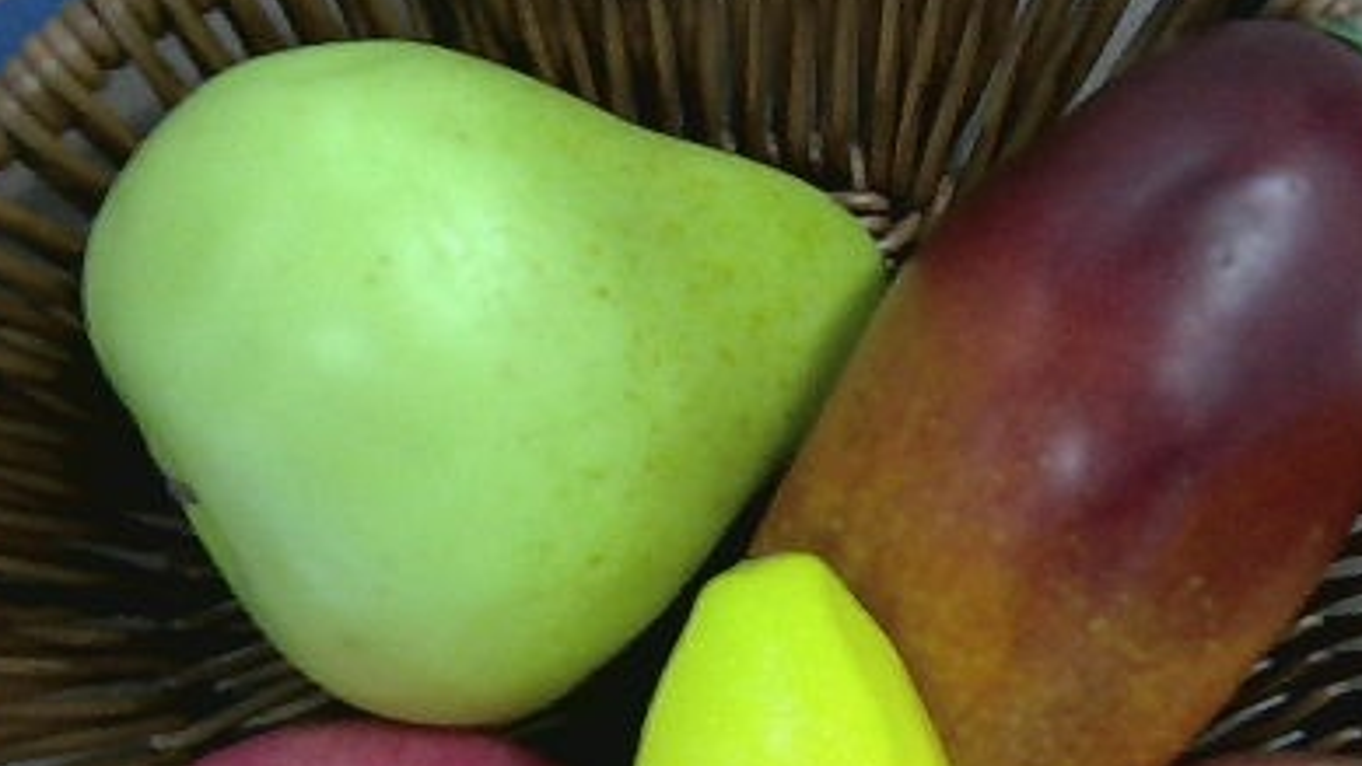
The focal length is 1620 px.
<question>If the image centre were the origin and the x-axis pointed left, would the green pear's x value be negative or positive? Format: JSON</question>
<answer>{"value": "positive"}</answer>
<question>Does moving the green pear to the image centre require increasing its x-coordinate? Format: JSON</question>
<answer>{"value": "yes"}</answer>
